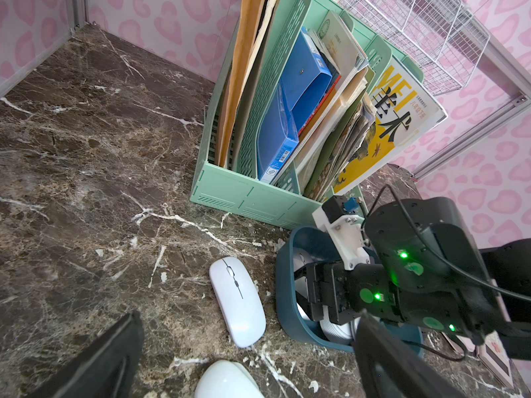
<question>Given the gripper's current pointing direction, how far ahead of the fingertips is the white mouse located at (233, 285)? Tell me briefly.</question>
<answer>15.9 cm ahead.</answer>
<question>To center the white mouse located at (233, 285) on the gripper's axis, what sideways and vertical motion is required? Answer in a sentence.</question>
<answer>You'd move 1.9 cm left and 14.9 cm down.</answer>
